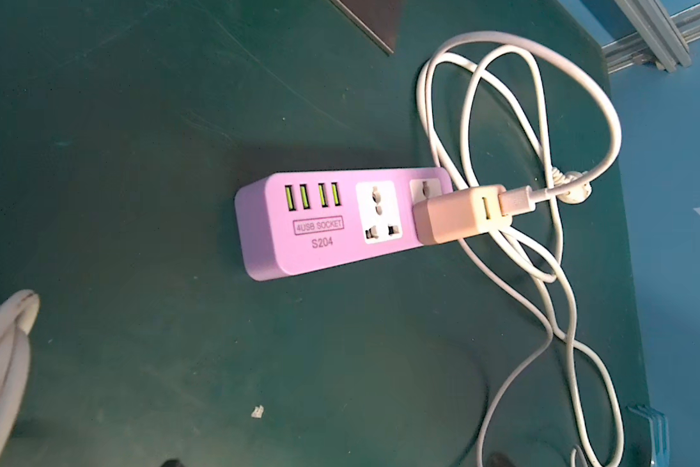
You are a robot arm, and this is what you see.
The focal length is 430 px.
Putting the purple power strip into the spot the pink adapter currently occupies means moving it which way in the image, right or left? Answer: right
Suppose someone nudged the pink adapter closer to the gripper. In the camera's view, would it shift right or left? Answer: left
